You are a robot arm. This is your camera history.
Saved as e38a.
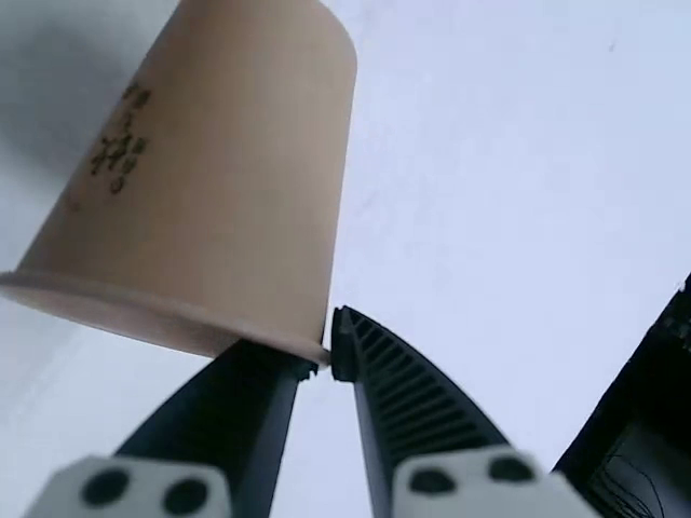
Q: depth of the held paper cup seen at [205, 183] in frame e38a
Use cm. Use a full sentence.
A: The held paper cup seen at [205, 183] in frame e38a appears at a camera distance of 10.1 cm.
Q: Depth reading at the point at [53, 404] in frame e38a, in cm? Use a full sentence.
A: The picture puts the point at [53, 404] in frame e38a at a depth of 18.2 cm.
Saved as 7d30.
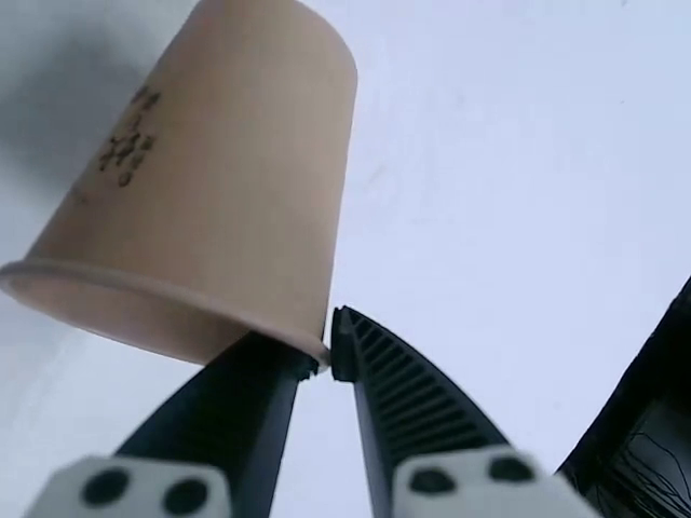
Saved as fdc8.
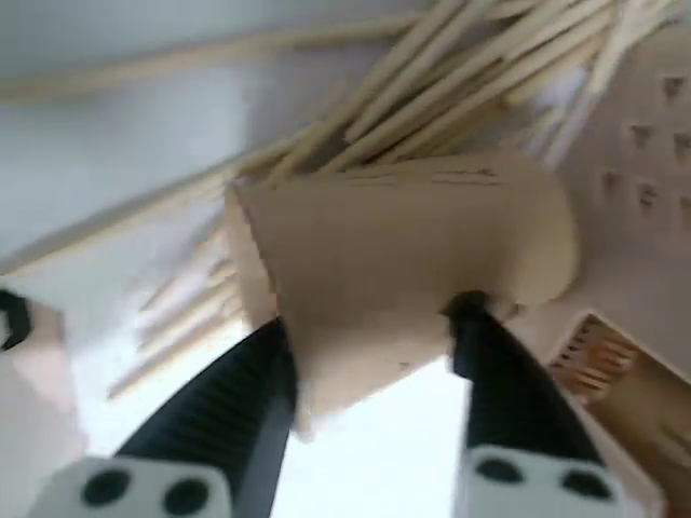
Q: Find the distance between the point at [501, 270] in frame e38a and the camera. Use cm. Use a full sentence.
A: Seen from the camera, the point at [501, 270] in frame e38a lies at a depth of 29.2 cm.
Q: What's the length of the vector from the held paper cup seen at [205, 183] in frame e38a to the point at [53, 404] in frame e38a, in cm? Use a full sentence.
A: The held paper cup seen at [205, 183] in frame e38a and the point at [53, 404] in frame e38a are 13.2 cm apart.
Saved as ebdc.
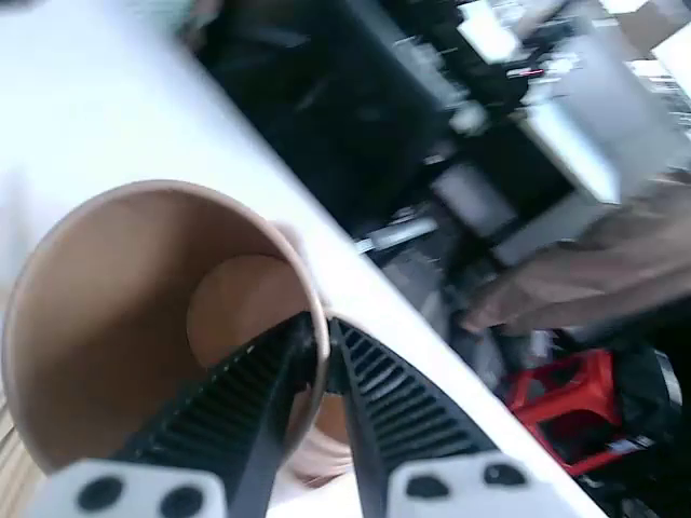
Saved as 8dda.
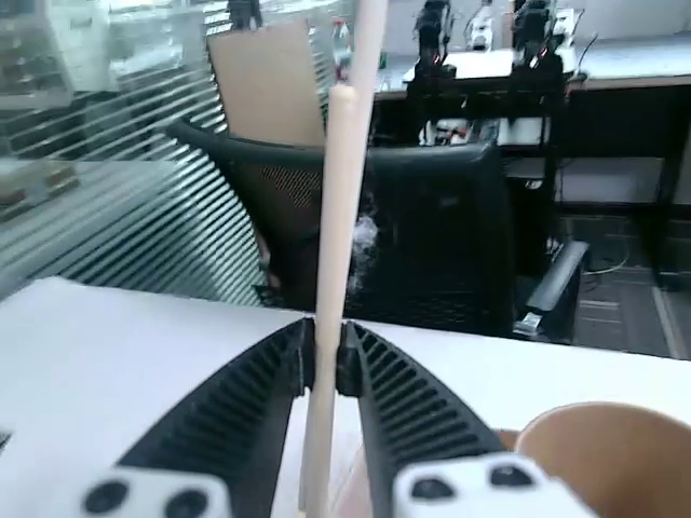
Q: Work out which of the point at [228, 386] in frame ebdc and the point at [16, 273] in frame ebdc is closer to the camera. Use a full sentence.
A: Comparing the point at [228, 386] in frame ebdc with the point at [16, 273] in frame ebdc, the nearer to the camera is the point at [228, 386] in frame ebdc.
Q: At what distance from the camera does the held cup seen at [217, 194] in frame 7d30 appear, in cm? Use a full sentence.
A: The depth at the held cup seen at [217, 194] in frame 7d30 is 10.1 cm.
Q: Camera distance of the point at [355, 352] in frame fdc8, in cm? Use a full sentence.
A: Along the camera's viewing axis, the point at [355, 352] in frame fdc8 is 12.5 cm out.
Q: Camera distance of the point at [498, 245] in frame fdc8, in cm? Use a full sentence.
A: Looking through the camera, the point at [498, 245] in frame fdc8 is about 13.9 cm away.
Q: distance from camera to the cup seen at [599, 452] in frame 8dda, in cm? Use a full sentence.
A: The cup seen at [599, 452] in frame 8dda sits 23.7 cm from the camera.
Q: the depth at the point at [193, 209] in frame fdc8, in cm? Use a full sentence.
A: The camera sees the point at [193, 209] in frame fdc8 at a depth of 16.3 cm.
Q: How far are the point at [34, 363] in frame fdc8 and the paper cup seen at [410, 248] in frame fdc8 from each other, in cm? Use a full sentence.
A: The 3D distance between the point at [34, 363] in frame fdc8 and the paper cup seen at [410, 248] in frame fdc8 comes to 13.3 cm.
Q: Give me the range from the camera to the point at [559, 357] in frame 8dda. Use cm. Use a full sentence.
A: The depth of the point at [559, 357] in frame 8dda is 45.5 cm.
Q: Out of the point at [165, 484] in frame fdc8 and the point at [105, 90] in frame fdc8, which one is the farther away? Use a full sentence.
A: Out of the point at [165, 484] in frame fdc8 and the point at [105, 90] in frame fdc8, the one further from the camera is the point at [105, 90] in frame fdc8.
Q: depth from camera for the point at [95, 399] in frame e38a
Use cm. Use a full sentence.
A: The point at [95, 399] in frame e38a has a depth from the camera of 19.0 cm.
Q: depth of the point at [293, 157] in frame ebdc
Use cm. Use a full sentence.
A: The camera is separated from the point at [293, 157] in frame ebdc by 72.0 cm.
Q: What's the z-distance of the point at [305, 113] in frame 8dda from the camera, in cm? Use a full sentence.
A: Relative to the camera, the point at [305, 113] in frame 8dda sits at a depth of 132.7 cm.
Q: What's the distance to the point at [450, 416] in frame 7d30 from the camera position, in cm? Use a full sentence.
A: Along the camera's viewing axis, the point at [450, 416] in frame 7d30 is 9.2 cm out.
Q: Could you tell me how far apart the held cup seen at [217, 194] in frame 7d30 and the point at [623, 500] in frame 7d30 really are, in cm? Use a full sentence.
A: From the held cup seen at [217, 194] in frame 7d30 to the point at [623, 500] in frame 7d30 it is 192.8 cm.
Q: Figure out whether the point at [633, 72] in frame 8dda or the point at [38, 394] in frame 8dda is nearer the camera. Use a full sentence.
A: Between the point at [38, 394] in frame 8dda and the point at [633, 72] in frame 8dda, the one closer to the camera is the point at [38, 394] in frame 8dda.
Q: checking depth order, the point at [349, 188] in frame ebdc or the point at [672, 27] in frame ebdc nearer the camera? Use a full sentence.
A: Between the point at [349, 188] in frame ebdc and the point at [672, 27] in frame ebdc, the one more in the foreground is the point at [349, 188] in frame ebdc.
